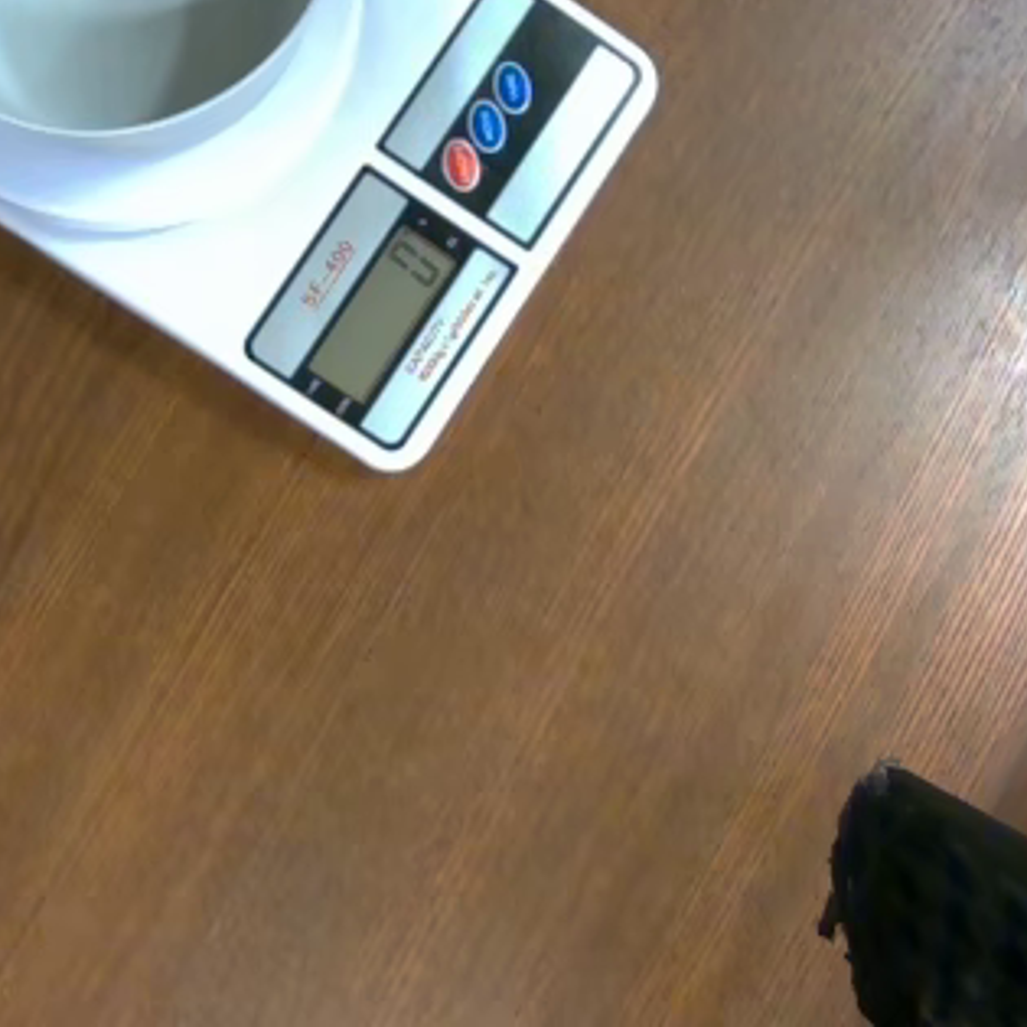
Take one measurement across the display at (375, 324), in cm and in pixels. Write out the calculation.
Actual size: about 5.2 cm
Endpoints: (334, 387), (430, 243)
Size in pixels = sqrt((430 - 334)^2 + (387 - 243)^2) = 173 px
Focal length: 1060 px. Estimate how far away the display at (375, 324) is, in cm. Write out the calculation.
Distance = focal length * actual size / size in pixels = 1060 * 5.2 / 173 = 31.9 cm
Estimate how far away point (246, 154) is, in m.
0.301
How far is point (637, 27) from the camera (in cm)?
34.2
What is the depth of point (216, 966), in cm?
31.3
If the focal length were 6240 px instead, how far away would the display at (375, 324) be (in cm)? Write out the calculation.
Distance = focal length * actual size / size in pixels = 6240 * 5.2 / 173 = 187.6 cm
